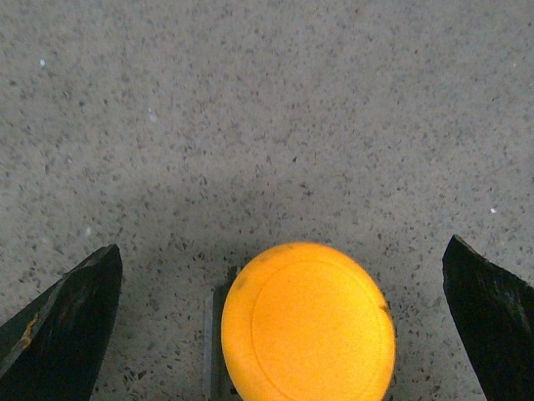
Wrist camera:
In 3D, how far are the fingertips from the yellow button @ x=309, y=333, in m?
0.027 m

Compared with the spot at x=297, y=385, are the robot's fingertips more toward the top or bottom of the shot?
top

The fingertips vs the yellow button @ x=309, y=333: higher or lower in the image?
higher

